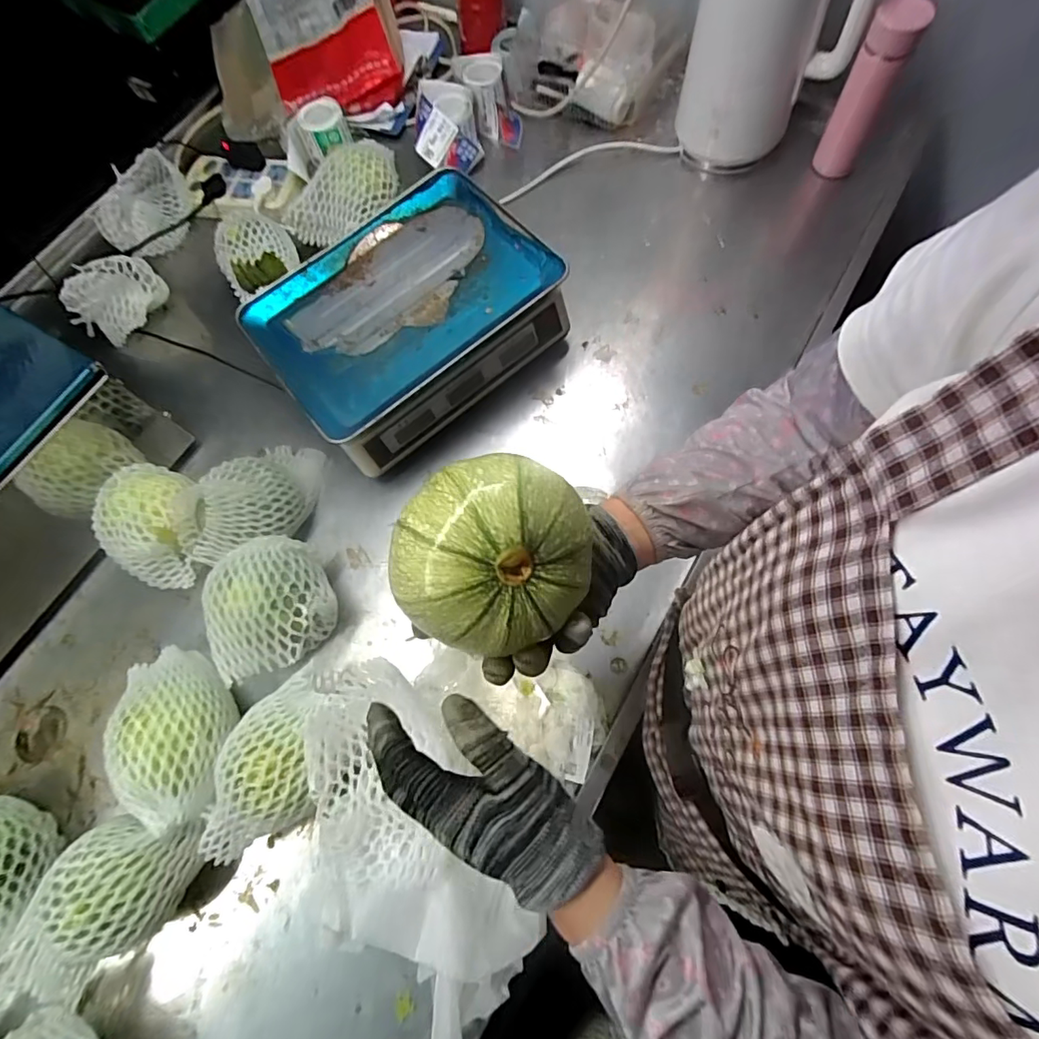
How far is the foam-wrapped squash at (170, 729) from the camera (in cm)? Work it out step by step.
Edges: (196, 651), (138, 820)
Actual size ≈ 17.8 cm
Size in pixels = sqrt((196 - 138)^2 + (820 - 651)^2) = 179 px
Focal length ≈ 520 px
Depth = focal length * actual size / size in pixels = 520 * 17.8 / 179 = 51.7 cm
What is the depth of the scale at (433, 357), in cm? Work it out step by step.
Edges: (295, 402), (525, 226)
Actual size ≈ 35.3 cm
Size in pixels = sqrt((525 - 295)^2 + (402 - 226)^2) = 290 px
Depth = focal length * actual size / size in pixels = 520 * 35.3 / 290 = 63.3 cm
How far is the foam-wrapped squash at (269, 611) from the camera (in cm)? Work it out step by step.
Edges: (205, 632), (329, 580)
Actual size ≈ 14.1 cm
Size in pixels = sqrt((329 - 205)^2 + (632 - 580)^2) = 134 px
Depth = focal length * actual size / size in pixels = 520 * 14.1 / 134 = 54.7 cm
